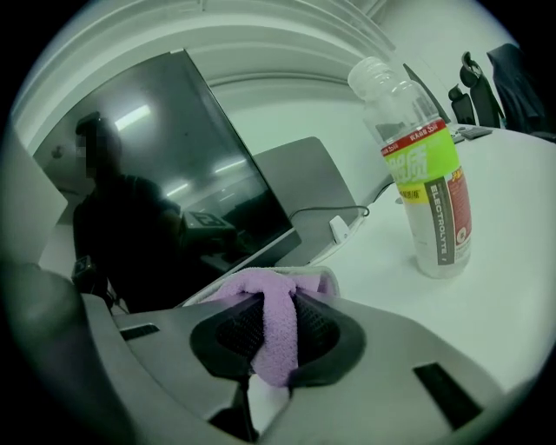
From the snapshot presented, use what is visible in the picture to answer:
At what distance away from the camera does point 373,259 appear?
0.20 meters

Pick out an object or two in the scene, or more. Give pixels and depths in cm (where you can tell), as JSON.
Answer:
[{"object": "cloth", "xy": [280, 332], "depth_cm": 8.1}, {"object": "monitor", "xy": [166, 175]}]

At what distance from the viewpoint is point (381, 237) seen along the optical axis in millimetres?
232

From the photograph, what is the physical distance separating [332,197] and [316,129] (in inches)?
24.92

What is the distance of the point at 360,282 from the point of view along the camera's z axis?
17.0cm

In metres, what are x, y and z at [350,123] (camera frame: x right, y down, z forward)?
(0.530, -0.754, 0.795)

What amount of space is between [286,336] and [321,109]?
111.4 cm

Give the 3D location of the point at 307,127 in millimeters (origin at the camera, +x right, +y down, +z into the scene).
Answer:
(149, -545, 649)

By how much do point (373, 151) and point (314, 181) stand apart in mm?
980

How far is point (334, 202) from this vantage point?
292 mm

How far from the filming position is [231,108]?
0.53m

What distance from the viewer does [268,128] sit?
57.3 cm

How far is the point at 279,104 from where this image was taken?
2.024ft

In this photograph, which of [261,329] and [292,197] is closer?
[261,329]

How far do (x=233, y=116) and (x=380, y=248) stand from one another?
77.7cm

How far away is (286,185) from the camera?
0.835 ft

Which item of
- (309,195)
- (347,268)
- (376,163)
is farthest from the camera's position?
(376,163)

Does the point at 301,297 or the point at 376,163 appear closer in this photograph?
the point at 301,297
